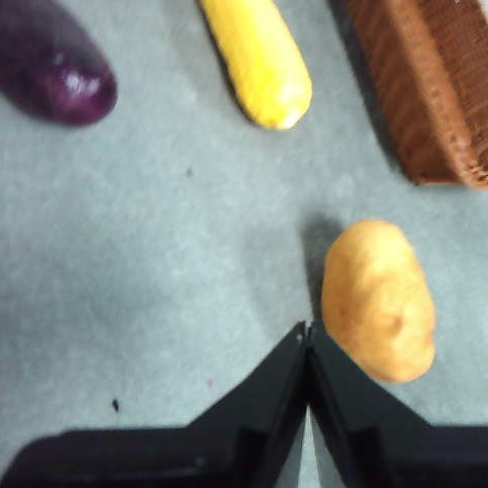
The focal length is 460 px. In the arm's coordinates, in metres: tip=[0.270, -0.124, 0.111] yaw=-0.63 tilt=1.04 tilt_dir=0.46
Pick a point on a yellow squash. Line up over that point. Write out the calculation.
Yellow squash: pixel (256, 60)
Spot straight below the gripper: (166, 395)
Gap right in the picture ~ 0.013 m
Gap up in the picture ~ 0.188 m
Picture right, in the arm's axes = (cos(yaw), sin(yaw)) = (cos(-0.63), sin(-0.63)) = (0.808, -0.589)
Picture up, in the arm's axes = (-sin(yaw), cos(yaw)) = (0.589, 0.808)
Move = gap right * picture right + gap up * picture up = 0.013 * (0.808, -0.589) + 0.188 * (0.589, 0.808) = (0.121, 0.144) m
Target = tip + move = (0.270, -0.124) + (0.121, 0.144) = (0.391, 0.020) m
Length of the move = sqrt(0.121**2 + 0.144**2) = 0.188 m
Lined up before the move (within 0.02 m)? 0.188 >= 0.02, so no
